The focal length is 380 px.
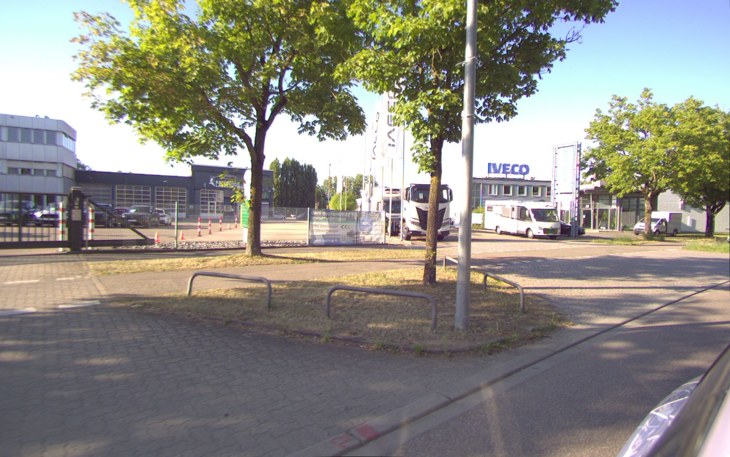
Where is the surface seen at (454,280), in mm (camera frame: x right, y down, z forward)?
(2090, 1201, 8324)

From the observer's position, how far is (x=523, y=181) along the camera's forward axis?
4560 cm

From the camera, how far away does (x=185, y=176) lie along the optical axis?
189 feet

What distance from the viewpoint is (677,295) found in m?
8.04

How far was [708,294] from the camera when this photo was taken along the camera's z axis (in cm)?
823

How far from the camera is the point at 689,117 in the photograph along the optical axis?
24.6 meters

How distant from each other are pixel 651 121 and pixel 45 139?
60.4 metres

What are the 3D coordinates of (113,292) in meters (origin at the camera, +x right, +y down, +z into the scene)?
(-4.15, 1.10, 6.36)

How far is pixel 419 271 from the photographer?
905 cm

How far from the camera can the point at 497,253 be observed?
14.8 metres

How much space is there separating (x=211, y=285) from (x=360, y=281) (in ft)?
9.37

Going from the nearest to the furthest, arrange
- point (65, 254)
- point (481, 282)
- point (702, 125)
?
1. point (481, 282)
2. point (65, 254)
3. point (702, 125)

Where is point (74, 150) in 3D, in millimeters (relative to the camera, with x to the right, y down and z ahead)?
(-39045, -9727, 51655)

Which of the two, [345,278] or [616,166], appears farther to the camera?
[616,166]

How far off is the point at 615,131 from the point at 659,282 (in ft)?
74.3

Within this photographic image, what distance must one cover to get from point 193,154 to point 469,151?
27.0 ft

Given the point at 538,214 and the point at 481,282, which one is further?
the point at 538,214

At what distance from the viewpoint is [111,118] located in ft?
28.4

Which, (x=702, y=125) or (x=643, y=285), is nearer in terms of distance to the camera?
(x=643, y=285)

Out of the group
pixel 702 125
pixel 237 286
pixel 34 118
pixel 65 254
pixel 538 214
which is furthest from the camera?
pixel 34 118

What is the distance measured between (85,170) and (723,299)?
2523 inches

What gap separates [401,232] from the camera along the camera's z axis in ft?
68.4

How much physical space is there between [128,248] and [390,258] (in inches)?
320
